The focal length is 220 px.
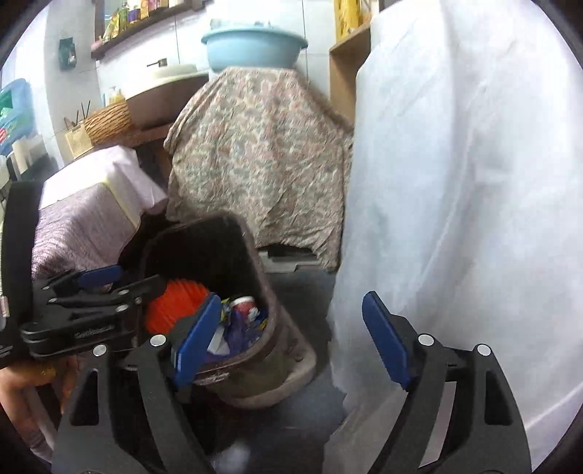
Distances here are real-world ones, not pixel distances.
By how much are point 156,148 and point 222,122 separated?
0.859ft

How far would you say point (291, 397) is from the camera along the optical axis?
0.557 meters

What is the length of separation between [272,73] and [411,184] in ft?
1.582

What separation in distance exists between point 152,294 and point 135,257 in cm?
27.2

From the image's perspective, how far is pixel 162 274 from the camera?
399 mm

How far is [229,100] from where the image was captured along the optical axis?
493 millimetres

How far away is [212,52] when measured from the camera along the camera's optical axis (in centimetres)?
49.3

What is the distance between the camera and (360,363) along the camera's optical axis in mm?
349

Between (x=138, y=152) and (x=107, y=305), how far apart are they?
713 millimetres

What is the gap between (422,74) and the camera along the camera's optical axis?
148 mm

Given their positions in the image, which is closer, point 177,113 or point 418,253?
point 418,253

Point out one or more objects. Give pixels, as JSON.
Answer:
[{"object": "red-and-white cup", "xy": [242, 305]}]

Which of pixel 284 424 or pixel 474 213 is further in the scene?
pixel 284 424

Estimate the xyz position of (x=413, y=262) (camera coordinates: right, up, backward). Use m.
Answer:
(0.126, -0.028, -0.208)

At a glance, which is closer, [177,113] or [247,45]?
[247,45]

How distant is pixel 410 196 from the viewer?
20.4 cm

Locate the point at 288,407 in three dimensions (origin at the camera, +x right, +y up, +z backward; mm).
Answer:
(-10, -516, -534)

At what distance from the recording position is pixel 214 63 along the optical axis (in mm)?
526
